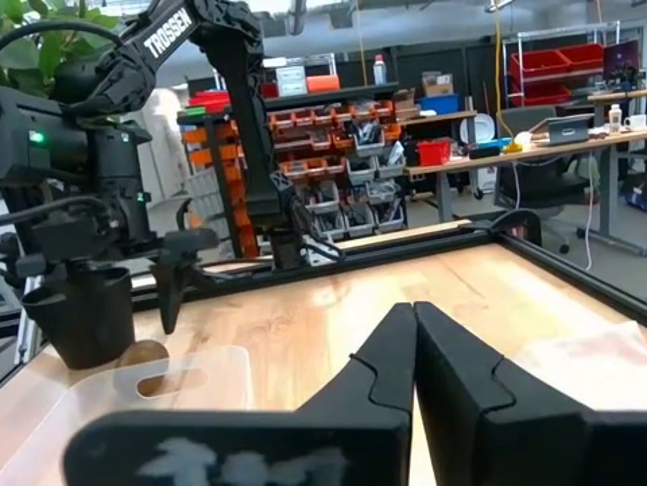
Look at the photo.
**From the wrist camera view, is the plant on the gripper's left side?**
yes

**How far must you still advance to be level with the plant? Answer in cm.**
About 31.2 centimetres along the axis.

